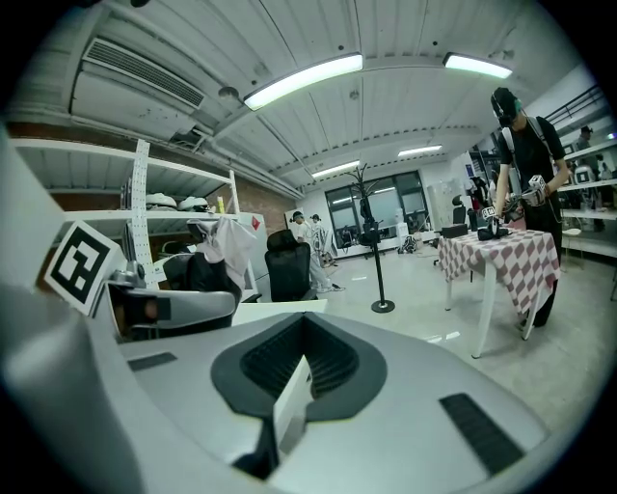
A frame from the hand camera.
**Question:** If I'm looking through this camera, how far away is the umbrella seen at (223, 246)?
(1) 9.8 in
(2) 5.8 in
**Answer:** (2)

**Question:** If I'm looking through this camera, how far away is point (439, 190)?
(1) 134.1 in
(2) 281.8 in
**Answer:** (1)

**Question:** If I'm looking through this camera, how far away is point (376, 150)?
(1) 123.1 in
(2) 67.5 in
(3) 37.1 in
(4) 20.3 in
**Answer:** (1)

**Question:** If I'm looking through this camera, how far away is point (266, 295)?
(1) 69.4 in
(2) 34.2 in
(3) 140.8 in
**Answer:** (1)

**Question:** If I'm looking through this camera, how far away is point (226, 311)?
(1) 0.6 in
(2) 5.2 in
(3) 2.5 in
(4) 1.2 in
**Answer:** (2)

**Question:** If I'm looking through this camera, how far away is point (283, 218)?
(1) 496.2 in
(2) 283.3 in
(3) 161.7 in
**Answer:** (3)

